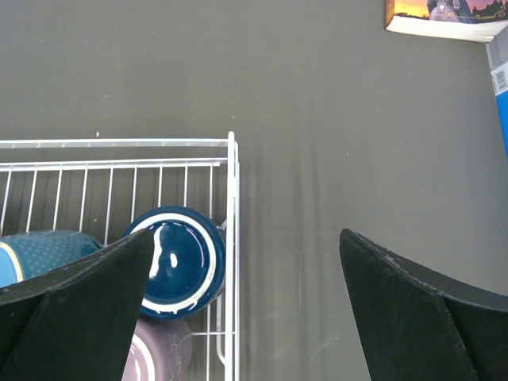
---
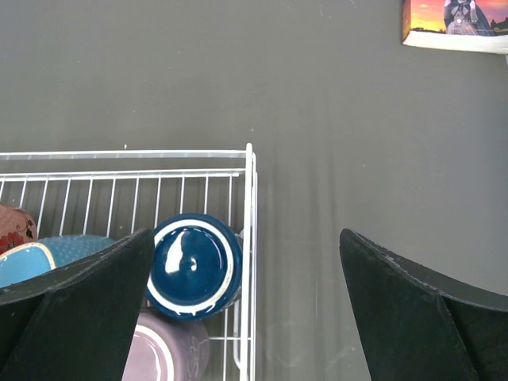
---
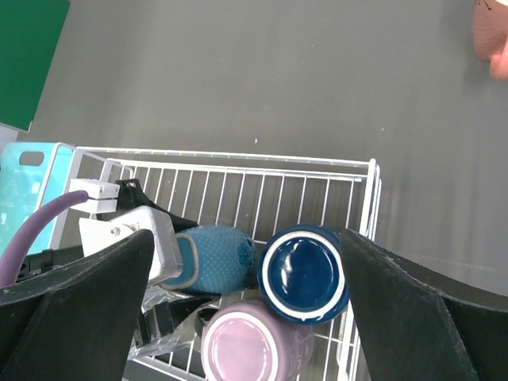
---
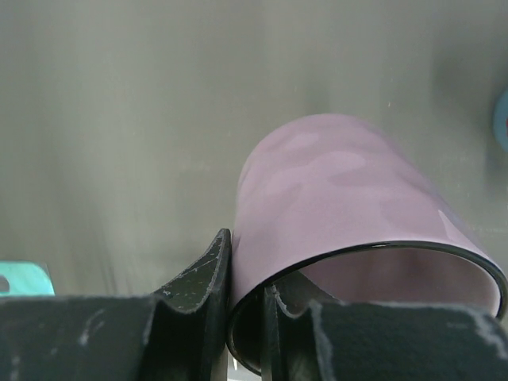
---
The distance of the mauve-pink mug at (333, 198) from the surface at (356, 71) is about 0.211 m.
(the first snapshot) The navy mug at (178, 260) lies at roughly 0.228 m from the camera.
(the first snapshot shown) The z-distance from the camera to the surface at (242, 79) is 0.405 m.
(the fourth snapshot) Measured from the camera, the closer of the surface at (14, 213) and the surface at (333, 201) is the surface at (333, 201).
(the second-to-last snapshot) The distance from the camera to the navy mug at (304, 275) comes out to 0.257 m.
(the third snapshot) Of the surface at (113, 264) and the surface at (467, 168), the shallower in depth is the surface at (113, 264).
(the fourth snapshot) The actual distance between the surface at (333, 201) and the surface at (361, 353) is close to 0.061 m.
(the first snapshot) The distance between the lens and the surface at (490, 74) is 0.418 m.
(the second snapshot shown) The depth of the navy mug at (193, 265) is 0.241 m.
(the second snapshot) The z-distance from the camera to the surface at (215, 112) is 0.418 m.
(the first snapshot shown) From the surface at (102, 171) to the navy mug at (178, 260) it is 0.208 m.
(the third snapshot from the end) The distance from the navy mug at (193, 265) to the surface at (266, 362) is 0.171 m.
